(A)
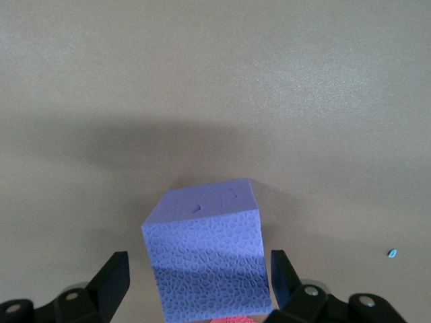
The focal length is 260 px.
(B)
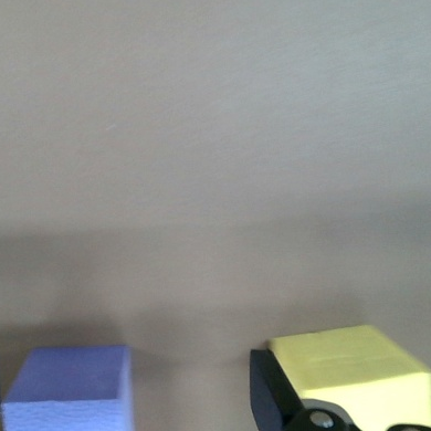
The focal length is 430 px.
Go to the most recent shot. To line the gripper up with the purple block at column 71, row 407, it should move 0.03 metres to the left and 0.04 metres down.
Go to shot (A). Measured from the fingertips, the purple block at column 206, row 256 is 0.04 metres away.
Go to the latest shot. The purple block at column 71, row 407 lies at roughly 0.19 metres from the camera.
